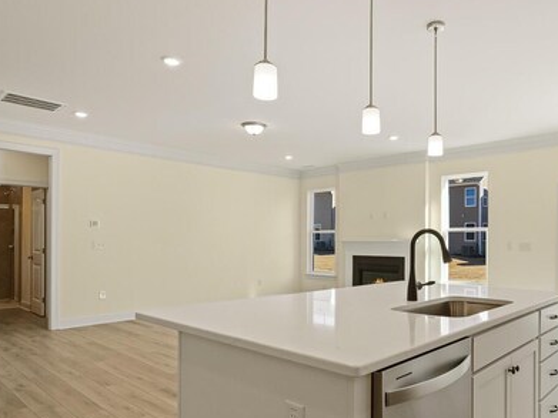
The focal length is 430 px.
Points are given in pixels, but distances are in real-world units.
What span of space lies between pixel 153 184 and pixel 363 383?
640cm

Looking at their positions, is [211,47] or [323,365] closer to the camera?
[323,365]

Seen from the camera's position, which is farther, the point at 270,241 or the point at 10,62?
the point at 270,241

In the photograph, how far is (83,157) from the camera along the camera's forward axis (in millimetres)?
6505

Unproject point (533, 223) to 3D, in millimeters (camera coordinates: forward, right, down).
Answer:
(5600, 3618, 193)

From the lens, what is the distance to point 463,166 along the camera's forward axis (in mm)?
6531

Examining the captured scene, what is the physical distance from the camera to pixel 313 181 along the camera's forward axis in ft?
29.4

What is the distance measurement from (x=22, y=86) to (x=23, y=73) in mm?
397

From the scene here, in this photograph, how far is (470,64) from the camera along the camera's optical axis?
3497 mm

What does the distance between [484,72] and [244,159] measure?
5.07 meters

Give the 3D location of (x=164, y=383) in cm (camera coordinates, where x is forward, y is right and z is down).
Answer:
(372, -95, 149)

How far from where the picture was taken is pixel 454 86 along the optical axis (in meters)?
4.00

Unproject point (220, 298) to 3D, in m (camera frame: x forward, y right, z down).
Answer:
(7.63, -0.98, 1.59)

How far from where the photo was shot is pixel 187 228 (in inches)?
292

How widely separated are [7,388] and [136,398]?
1153mm

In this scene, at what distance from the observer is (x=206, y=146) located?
7.10 metres

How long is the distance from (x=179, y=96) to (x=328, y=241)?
4.96 metres

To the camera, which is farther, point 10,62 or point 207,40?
point 10,62

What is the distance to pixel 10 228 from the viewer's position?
28.4ft

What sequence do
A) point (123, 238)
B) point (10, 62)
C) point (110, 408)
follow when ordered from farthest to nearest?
1. point (123, 238)
2. point (10, 62)
3. point (110, 408)

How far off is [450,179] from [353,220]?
201 centimetres

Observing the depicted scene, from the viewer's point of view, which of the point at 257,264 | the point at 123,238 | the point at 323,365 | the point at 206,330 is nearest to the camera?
the point at 323,365

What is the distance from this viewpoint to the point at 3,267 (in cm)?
853
